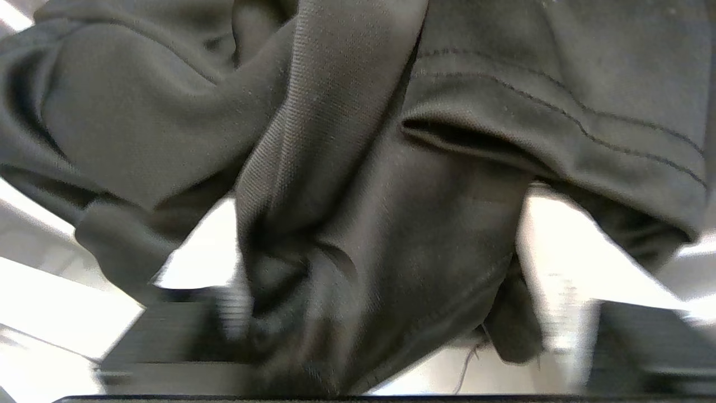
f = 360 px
How far does point x=199, y=208 lie from the point of view of this shot in inches? Leave out the unit.
=> 4.1
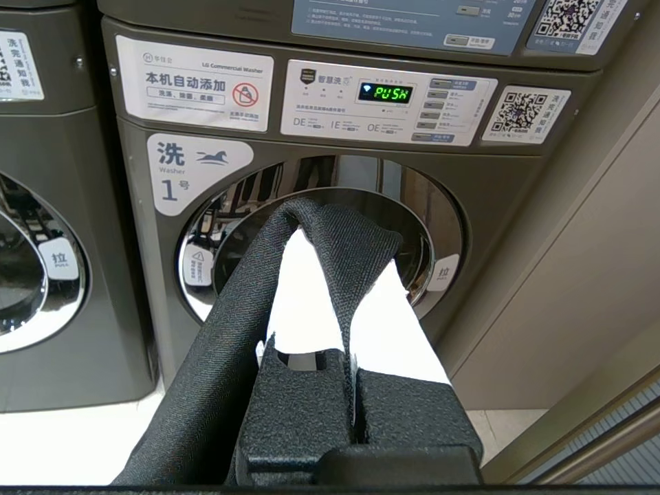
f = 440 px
How far does point x=539, y=195 lie from the point of view of this shot in inches? Leave out the unit.
=> 32.7
